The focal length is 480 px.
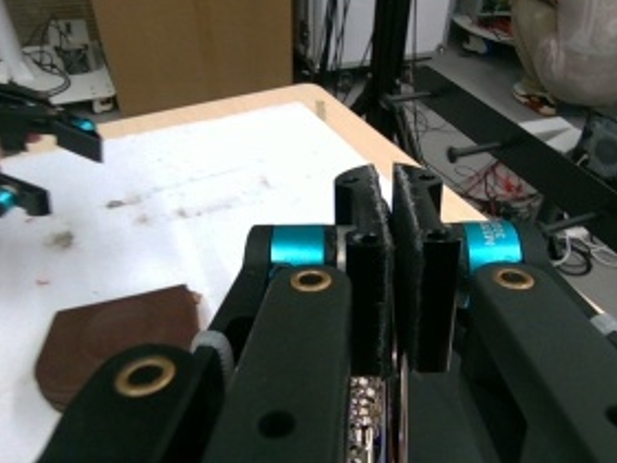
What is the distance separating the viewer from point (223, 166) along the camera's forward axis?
0.572m

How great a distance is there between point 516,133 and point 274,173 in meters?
0.350

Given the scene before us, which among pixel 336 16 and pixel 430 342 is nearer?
pixel 430 342

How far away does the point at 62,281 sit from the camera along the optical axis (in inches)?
16.99

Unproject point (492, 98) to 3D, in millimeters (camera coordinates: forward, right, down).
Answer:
(2252, 891, -646)

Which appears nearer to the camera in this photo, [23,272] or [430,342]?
[430,342]

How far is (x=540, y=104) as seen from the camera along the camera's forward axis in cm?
213.3

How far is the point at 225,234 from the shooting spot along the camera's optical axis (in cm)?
47.8

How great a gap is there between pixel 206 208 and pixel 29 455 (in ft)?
0.871

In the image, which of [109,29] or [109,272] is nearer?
[109,272]

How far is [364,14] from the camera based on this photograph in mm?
2125

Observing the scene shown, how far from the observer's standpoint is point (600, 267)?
4.602 ft

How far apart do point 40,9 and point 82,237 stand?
7.006 ft

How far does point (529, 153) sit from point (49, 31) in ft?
8.024

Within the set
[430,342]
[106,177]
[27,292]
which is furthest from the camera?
[106,177]

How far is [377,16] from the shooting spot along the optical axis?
1.397m

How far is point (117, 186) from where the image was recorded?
538mm

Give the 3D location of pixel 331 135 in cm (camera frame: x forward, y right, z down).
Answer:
(62.9, 3.1, -12.6)

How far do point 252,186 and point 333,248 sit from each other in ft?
1.498

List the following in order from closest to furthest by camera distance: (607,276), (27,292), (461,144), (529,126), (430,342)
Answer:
(430,342)
(27,292)
(607,276)
(529,126)
(461,144)

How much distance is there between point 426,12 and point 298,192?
2.269 metres

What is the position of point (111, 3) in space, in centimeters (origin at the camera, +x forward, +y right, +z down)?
(172.1, -68.4, -79.7)

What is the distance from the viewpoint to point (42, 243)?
1.535ft
